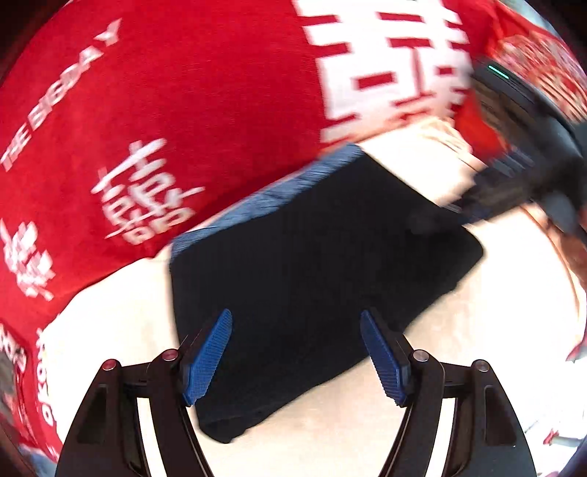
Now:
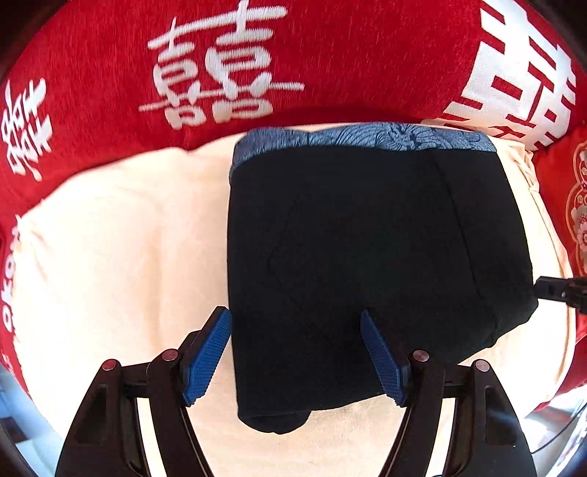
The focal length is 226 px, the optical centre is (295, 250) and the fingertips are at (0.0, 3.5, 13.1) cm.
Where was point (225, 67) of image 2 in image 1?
[147, 194]
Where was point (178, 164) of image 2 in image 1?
[146, 270]
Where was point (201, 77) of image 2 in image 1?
[136, 205]
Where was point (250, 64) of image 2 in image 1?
[162, 186]
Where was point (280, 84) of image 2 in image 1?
[187, 192]
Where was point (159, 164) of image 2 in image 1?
[133, 273]
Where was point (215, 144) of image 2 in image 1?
[166, 248]
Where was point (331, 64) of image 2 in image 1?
[210, 163]
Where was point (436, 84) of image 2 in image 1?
[297, 127]
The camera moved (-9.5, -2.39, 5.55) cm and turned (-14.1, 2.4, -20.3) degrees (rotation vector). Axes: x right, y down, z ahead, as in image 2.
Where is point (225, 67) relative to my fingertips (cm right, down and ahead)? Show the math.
Match in image 1: (147, 194)
Lens distortion: too large to triangulate
Depth ≈ 15.7 cm
Right of the camera ≈ -6.8 cm
Down from the camera ≈ -17.8 cm
From the fingertips = (right, down, depth) − fingertips = (-6.8, -17.8, 15.7) − (0.0, 3.5, 13.1) = (-6.8, -21.3, 2.6) cm
Is that point where the fingertips would close? no
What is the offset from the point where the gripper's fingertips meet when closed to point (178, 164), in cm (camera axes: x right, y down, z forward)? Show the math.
Match in image 1: (146, 270)
Lens distortion: too large to triangulate
Depth ≈ 24.0 cm
Right of the camera ≈ -14.6 cm
Down from the camera ≈ -10.8 cm
From the fingertips = (right, down, depth) − fingertips = (-14.6, -10.8, 24.0) − (0.0, 3.5, 13.1) = (-14.6, -14.3, 10.9) cm
Is that point where the fingertips would close? no
